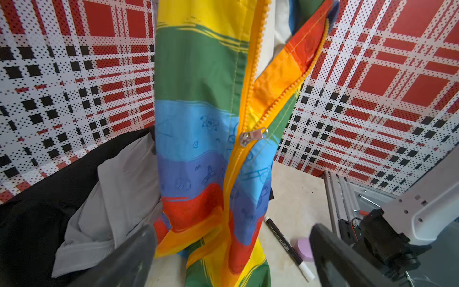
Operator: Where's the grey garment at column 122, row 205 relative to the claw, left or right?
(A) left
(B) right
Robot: (A) left
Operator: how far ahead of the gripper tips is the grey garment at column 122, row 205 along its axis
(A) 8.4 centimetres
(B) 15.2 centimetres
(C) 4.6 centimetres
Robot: (B) 15.2 centimetres
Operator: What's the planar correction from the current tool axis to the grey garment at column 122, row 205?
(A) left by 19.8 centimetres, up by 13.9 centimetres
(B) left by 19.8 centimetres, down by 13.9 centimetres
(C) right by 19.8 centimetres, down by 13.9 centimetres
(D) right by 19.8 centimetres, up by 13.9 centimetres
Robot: (B) left by 19.8 centimetres, down by 13.9 centimetres
